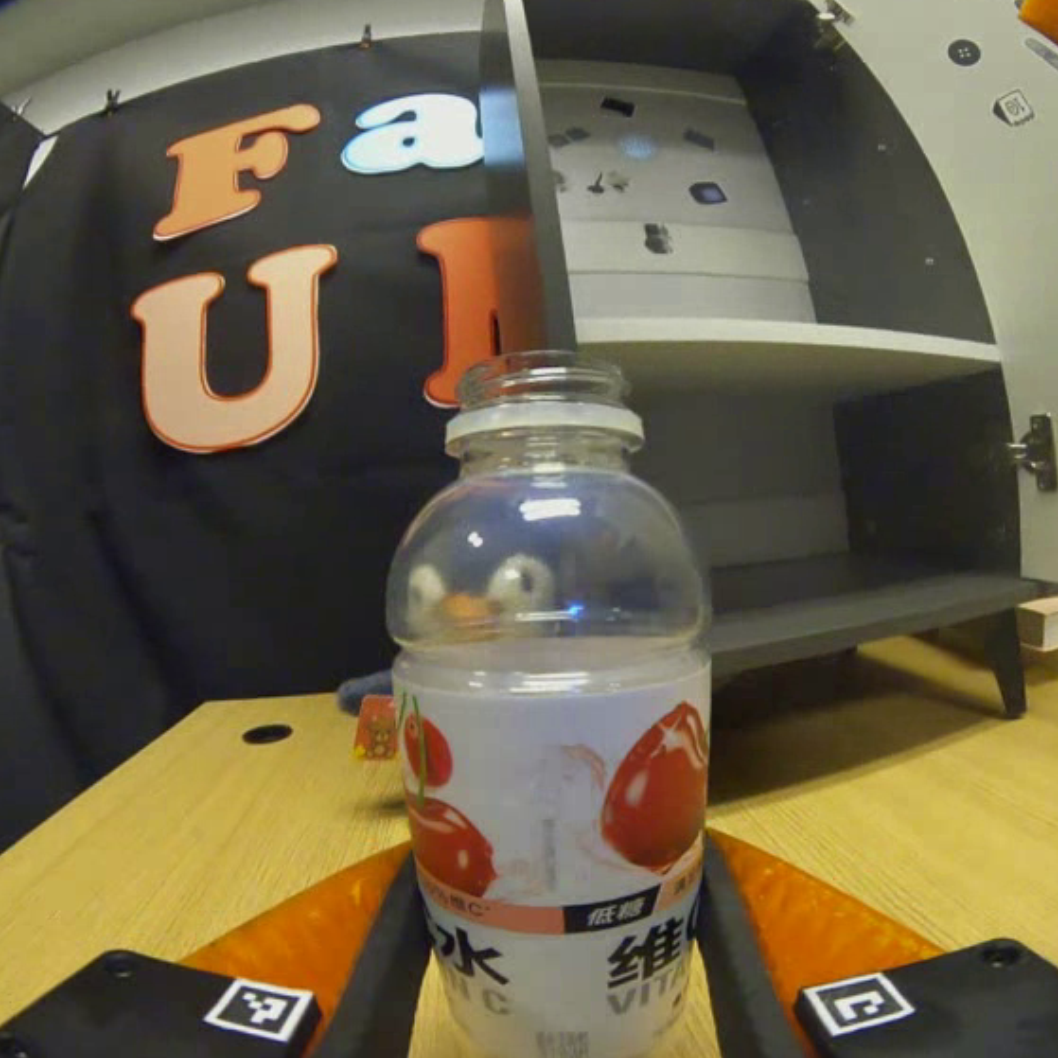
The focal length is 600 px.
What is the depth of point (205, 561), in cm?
72.3
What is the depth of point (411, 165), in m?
0.69
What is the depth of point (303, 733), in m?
0.61
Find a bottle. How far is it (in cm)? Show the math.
Location: (547, 606)
Edges: (400, 719), (706, 719)
Size in pixels = 706 − 400 = 306 px
True size ≈ 5.3 cm
Distance = focal length × true size ÷ size in pixels = 600 × 5.3 ÷ 306 = 10.4 cm
